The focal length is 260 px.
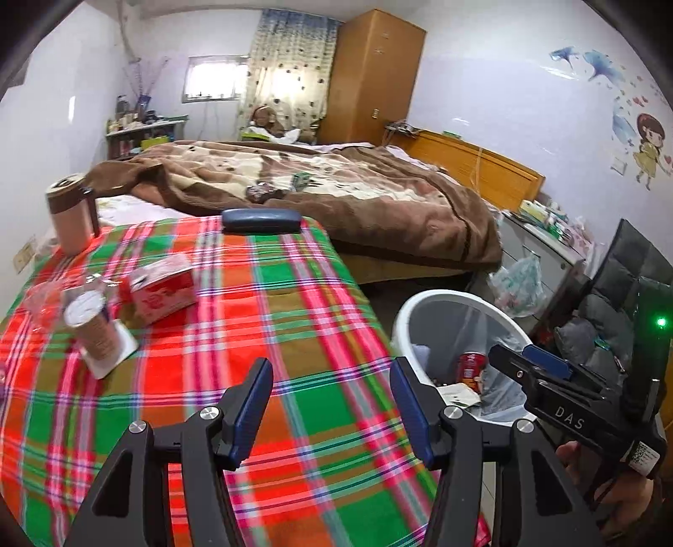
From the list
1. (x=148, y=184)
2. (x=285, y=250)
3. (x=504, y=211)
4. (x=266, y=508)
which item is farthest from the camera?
(x=504, y=211)

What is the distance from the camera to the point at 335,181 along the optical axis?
3.552 ft

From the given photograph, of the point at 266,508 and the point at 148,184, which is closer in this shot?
the point at 266,508

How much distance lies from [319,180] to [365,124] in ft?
4.246

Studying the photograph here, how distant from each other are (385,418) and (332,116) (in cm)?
262.2

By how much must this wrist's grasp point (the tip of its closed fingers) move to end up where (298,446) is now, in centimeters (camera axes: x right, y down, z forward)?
(-2.6, 8.0, 4.1)

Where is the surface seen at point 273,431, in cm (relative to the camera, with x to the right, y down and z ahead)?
(-4.6, 10.6, 17.7)

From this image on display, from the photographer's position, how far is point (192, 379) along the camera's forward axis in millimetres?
196

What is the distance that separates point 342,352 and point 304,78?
283.5 cm

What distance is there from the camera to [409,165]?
1.449 m

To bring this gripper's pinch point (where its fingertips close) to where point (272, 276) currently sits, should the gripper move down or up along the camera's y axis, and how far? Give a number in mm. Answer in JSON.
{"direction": "up", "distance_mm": 59}

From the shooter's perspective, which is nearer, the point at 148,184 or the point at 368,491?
the point at 368,491

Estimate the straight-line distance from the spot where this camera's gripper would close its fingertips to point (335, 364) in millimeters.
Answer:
116

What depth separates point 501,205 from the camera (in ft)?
3.811

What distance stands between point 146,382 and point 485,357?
1.497ft

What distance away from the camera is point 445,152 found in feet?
4.896

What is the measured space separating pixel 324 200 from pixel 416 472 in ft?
2.508

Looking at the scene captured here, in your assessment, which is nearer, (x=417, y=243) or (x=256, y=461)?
(x=256, y=461)

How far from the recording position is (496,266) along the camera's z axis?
948 mm

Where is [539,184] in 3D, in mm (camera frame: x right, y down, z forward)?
(1082, -584, 939)

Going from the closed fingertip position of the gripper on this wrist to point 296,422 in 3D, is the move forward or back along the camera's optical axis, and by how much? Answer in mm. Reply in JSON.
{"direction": "forward", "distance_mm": 58}

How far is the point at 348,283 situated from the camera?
1.156ft

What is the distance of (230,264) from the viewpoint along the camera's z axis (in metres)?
0.337

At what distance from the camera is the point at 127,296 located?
219 millimetres

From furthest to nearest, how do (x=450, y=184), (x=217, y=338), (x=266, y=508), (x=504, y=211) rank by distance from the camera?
1. (x=450, y=184)
2. (x=504, y=211)
3. (x=217, y=338)
4. (x=266, y=508)

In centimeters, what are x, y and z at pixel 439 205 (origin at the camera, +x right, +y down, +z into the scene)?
(44.2, -37.4, 97.0)

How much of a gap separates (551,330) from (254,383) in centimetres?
118.3
